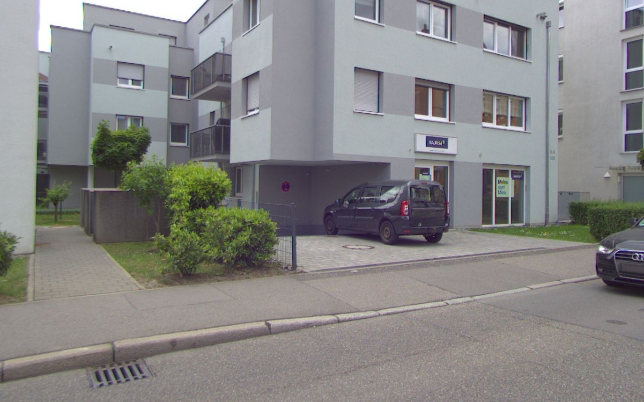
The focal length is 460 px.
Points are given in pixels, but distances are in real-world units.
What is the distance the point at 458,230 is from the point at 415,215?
13.7ft

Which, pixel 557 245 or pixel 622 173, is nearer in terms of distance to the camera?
pixel 557 245

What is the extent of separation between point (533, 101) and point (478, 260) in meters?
12.1

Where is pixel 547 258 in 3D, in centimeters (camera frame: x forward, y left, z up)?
(1006, -478, -117)

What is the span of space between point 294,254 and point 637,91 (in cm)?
1946

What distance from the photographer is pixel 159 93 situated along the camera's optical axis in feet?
82.3

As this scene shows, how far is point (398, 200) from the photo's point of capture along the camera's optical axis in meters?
11.4

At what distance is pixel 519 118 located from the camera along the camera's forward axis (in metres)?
19.0

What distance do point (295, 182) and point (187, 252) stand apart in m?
11.9

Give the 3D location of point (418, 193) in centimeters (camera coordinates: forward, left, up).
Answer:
(1291, -268, 22)

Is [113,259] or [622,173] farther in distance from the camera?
[622,173]

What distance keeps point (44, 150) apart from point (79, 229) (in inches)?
497

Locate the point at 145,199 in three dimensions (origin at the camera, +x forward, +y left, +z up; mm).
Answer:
(10206, 3960, 42)

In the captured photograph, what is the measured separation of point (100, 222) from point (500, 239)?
10.4 m

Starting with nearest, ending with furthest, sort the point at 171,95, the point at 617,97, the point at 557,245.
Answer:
1. the point at 557,245
2. the point at 617,97
3. the point at 171,95

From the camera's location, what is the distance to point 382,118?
14727mm

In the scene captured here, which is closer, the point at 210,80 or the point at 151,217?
the point at 151,217

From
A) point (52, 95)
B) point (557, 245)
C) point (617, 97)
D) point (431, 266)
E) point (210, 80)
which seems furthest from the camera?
point (52, 95)

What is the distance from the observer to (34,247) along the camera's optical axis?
1030 cm

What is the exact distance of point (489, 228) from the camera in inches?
613

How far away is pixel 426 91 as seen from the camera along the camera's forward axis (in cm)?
1614

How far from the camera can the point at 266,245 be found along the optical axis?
7.62 meters

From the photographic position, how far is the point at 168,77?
26982 millimetres
